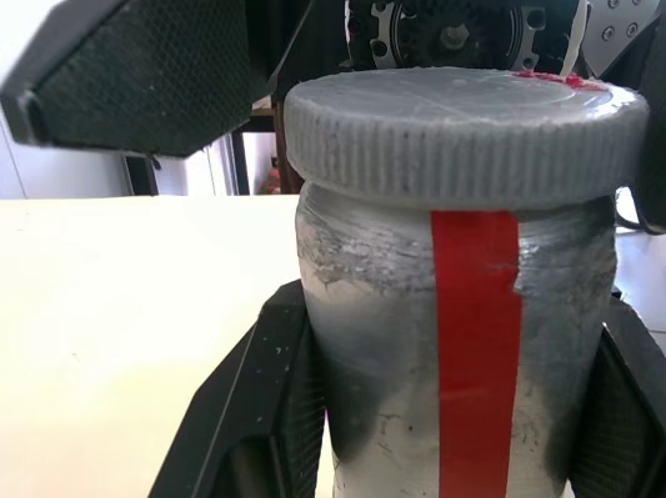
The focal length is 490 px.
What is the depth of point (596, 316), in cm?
6.5
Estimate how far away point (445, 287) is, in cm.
5.8
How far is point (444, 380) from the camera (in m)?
0.063
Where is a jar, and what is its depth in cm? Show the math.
Position in the image: (412, 456)
Edges: (308, 311), (606, 311)
Apparent size = 606 − 308 = 298 px
Physical size ≈ 4.2 cm
Distance from the camera = focal length × physical size / apparent size = 490 × 4.2 / 298 = 6.9 cm
